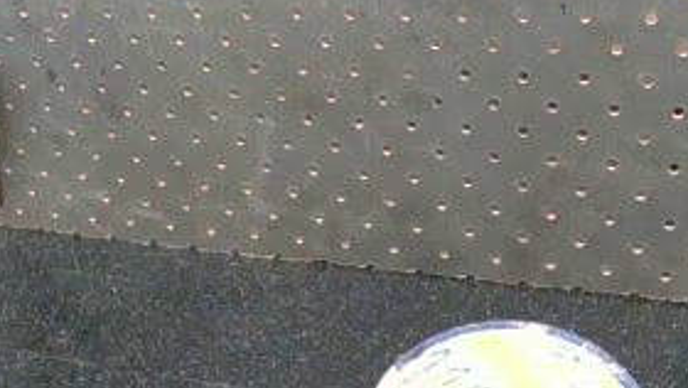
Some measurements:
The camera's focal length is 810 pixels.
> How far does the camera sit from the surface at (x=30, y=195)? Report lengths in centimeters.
about 48.5 centimeters
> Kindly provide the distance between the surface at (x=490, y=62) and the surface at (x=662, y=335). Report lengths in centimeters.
about 14.1 centimeters
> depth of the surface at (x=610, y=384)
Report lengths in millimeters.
about 255 millimeters
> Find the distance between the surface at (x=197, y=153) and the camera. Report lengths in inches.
about 16.8 inches
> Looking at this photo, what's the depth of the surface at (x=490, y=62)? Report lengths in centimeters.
about 34.6 centimeters
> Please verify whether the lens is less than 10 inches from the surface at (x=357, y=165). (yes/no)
no
